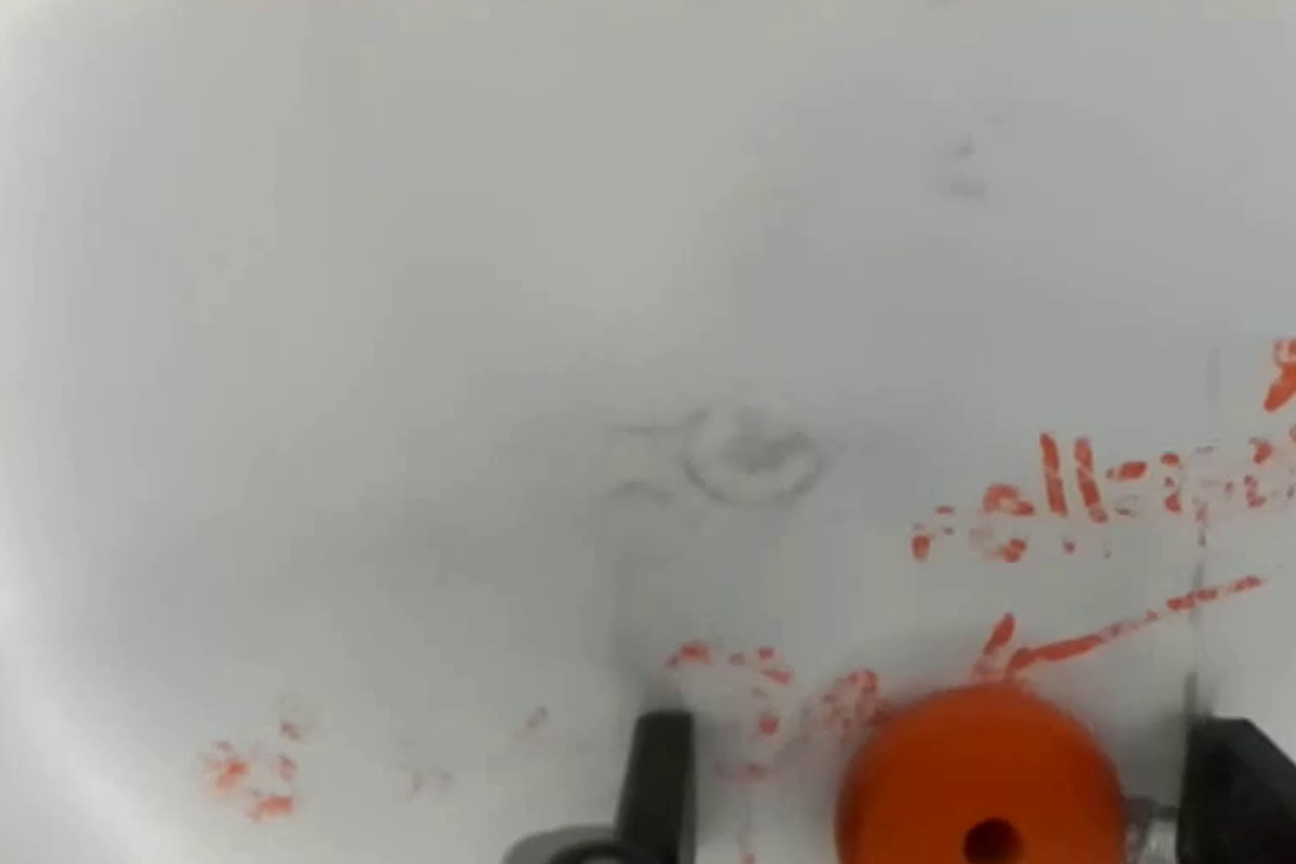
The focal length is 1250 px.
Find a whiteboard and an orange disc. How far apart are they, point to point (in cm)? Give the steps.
Whiteboard: at (383, 385), depth ≈ 14.9 cm
Orange disc: at (980, 830), depth ≈ 16.3 cm
Gap across the image ≈ 9.3 cm
Depth gap = 16.3 - 14.9 = 1.4 cm
Total distance = √(gap across the image² + depth gap²) = √(9.3² + 1.4²) = 9.4 cm
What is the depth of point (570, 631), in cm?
16.1
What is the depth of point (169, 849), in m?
0.170
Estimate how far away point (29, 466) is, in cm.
15.0
